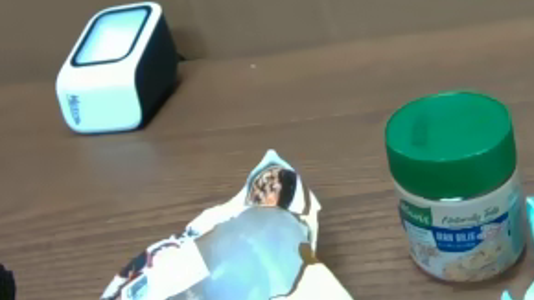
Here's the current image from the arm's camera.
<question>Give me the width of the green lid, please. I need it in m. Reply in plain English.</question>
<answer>I'd put it at 0.063 metres.</answer>
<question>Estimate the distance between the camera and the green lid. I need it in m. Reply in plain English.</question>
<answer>Roughly 0.300 metres from the viewpoint.</answer>
